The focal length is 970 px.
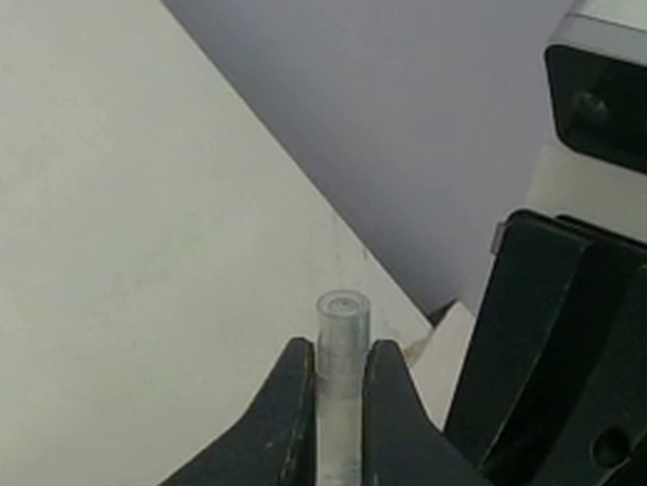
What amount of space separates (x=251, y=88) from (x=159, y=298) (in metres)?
0.280

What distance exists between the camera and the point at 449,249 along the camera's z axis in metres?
0.801

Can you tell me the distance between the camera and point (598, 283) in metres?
0.233

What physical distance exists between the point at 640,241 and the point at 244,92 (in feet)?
2.009

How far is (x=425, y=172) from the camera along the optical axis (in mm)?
786

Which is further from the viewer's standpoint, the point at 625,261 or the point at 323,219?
the point at 323,219

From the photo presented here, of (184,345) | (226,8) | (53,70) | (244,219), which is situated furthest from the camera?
(226,8)

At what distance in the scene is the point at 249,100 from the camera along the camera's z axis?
82.3 centimetres

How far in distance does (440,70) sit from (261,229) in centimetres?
19.0

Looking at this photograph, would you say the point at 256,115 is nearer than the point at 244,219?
No

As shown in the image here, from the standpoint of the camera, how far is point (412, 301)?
83.1 centimetres

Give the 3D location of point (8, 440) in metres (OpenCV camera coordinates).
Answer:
(-0.150, 0.094, 0.472)

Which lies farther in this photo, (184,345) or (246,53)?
(246,53)

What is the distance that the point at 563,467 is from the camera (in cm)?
21.1

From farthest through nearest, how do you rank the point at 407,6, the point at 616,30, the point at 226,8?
the point at 226,8
the point at 407,6
the point at 616,30

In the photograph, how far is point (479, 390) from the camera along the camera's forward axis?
23.0cm

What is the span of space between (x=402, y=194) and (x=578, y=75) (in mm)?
573

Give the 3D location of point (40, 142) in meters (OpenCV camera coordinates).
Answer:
(-0.171, -0.061, 0.599)

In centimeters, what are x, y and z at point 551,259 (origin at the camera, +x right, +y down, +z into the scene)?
(5.5, 0.4, 23.2)

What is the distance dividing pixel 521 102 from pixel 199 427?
35.5cm

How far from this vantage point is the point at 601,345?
231 millimetres

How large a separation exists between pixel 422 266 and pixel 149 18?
0.296 m

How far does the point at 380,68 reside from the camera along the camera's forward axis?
2.522ft
